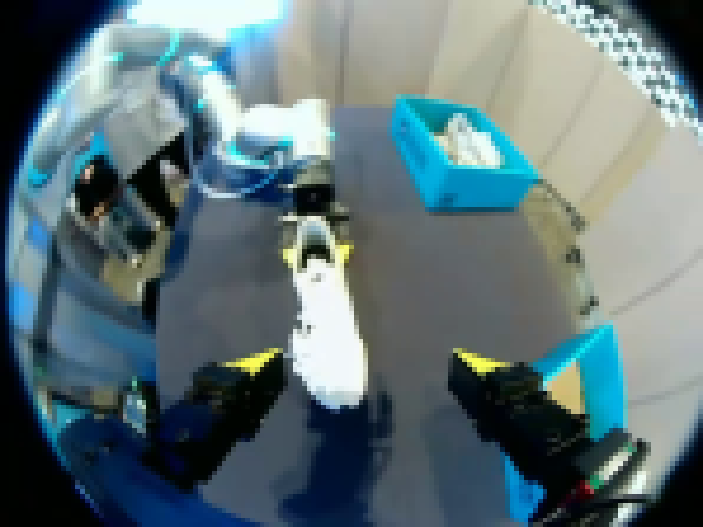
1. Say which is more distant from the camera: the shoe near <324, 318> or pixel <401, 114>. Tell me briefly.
Pixel <401, 114>.
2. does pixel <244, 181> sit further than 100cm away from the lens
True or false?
False
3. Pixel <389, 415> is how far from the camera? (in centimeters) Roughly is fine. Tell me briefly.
32cm from the camera.
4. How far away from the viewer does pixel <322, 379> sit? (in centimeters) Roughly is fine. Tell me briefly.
Roughly 28cm.
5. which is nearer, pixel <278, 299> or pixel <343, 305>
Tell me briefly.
pixel <343, 305>
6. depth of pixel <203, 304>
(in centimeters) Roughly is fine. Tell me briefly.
Approximately 37cm.
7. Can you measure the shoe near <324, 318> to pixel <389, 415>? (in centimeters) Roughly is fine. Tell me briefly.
Approximately 20cm.
